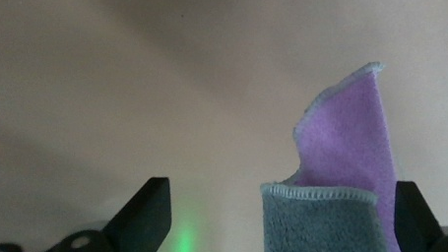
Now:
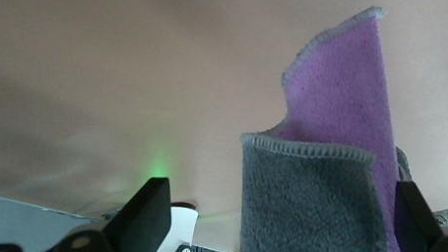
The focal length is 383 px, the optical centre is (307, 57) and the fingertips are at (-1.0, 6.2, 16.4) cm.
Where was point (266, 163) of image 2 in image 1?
[283, 209]
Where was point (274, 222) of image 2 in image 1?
out of view
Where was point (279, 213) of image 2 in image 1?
out of view
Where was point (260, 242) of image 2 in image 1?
out of view
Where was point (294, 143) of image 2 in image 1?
[306, 188]
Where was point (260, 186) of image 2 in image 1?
[279, 230]
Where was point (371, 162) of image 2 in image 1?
[374, 202]
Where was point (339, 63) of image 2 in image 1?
[341, 116]
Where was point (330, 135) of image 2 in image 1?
[337, 180]
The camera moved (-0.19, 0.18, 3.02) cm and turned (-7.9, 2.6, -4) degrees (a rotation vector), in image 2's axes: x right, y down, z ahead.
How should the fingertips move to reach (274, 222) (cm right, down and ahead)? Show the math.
Same point in image 1: out of view, so can't triangulate
Depth by eye ≈ 17.6 cm
Right of the camera = (x − centre x) × depth ÷ focal length = (274 − 307) × 17.6 ÷ 383 = -1.5 cm
Down from the camera = (y − centre y) × depth ÷ focal length = (222 − 57) × 17.6 ÷ 383 = 7.6 cm
From the fingertips = (right, down, depth) − fingertips = (-1.5, 7.6, 17.6) − (-1.0, 6.2, 16.4) = (-0.5, 1.4, 1.2) cm
Between the fingers? maybe
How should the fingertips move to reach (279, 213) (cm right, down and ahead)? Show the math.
Same point in image 1: out of view, so can't triangulate
Depth by eye ≈ 17.6 cm
Right of the camera = (x − centre x) × depth ÷ focal length = (279 − 307) × 17.6 ÷ 383 = -1.3 cm
Down from the camera = (y − centre y) × depth ÷ focal length = (213 − 57) × 17.6 ÷ 383 = 7.2 cm
From the fingertips = (right, down, depth) − fingertips = (-1.3, 7.2, 17.6) − (-1.0, 6.2, 16.4) = (-0.3, 1.0, 1.2) cm
Between the fingers? maybe
